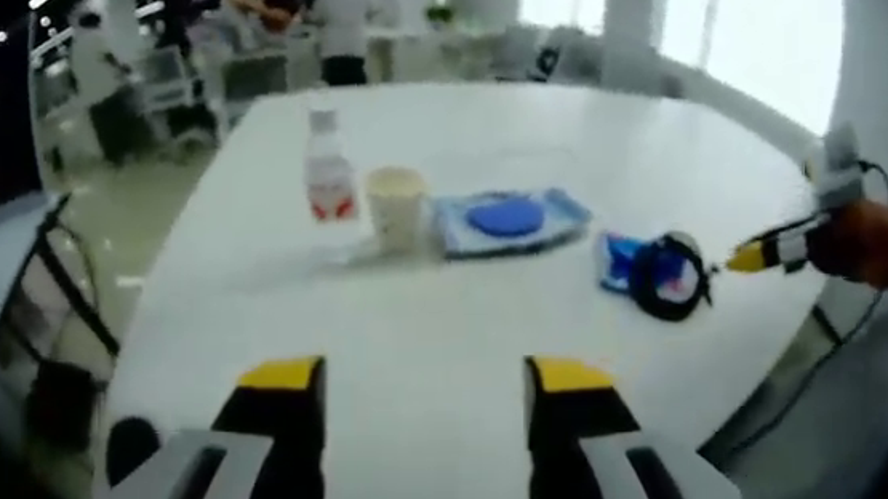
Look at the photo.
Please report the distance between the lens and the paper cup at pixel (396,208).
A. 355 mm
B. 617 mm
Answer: A
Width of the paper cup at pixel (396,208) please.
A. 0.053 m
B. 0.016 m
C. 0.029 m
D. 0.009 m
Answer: A
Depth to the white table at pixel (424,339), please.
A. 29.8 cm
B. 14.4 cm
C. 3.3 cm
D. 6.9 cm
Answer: A
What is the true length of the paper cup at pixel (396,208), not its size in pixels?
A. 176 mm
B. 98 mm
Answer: B
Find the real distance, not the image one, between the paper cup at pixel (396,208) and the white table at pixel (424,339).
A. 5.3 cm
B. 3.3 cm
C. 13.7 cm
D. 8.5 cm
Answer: C
